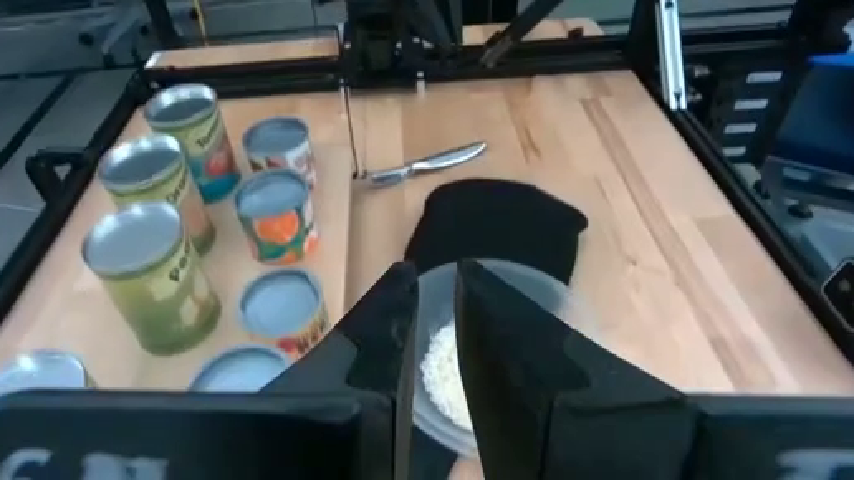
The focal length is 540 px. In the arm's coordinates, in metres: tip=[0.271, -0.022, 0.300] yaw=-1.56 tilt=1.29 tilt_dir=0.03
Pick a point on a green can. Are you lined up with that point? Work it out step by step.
Green can: at (139, 255)
Going straight down, the gripper lands: below the picture
Error right in the picture ~ -0.180 m
Error up in the picture ~ 0.181 m
Picture right, in the arm's axes = (cos(yaw), sin(yaw)) = (cos(-1.56), sin(-1.56)) = (0.011, -1.000)
Picture up, in the arm's axes = (-sin(yaw), cos(yaw)) = (1.000, 0.011)
Move = error right * picture right + error up * picture up = -0.180 * (0.011, -1.000) + 0.181 * (1.000, 0.011) = (0.179, 0.182) m
New position = tip + move = (0.271, -0.022) + (0.179, 0.182) = (0.450, 0.160) m
Distance to move = sqrt(0.179**2 + 0.182**2) = 0.255 m
Lined up (within 0.02 m)? 0.255 >= 0.02, so no
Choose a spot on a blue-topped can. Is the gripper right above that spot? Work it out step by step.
Blue-topped can: at (184, 116)
Going straight down, the gripper lands: below the picture
Error right in the picture ~ -0.203 m
Error up in the picture ~ 0.359 m
Picture right, in the arm's axes = (cos(yaw), sin(yaw)) = (cos(-1.56), sin(-1.56)) = (0.011, -1.000)
Picture up, in the arm's axes = (-sin(yaw), cos(yaw)) = (1.000, 0.011)
Move = error right * picture right + error up * picture up = -0.203 * (0.011, -1.000) + 0.359 * (1.000, 0.011) = (0.357, 0.207) m
New position = tip + move = (0.271, -0.022) + (0.357, 0.207) = (0.628, 0.185) m
Distance to move = sqrt(0.357**2 + 0.207**2) = 0.413 m
Lined up (within 0.02 m)? 0.413 >= 0.02, so no
